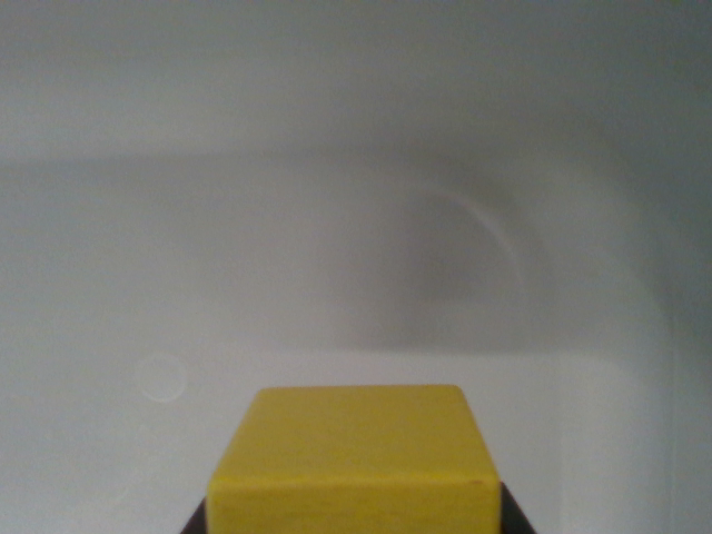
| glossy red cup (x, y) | Not found. |
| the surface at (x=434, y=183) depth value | 19.3 cm. |
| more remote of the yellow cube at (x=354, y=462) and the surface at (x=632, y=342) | The surface at (x=632, y=342). |
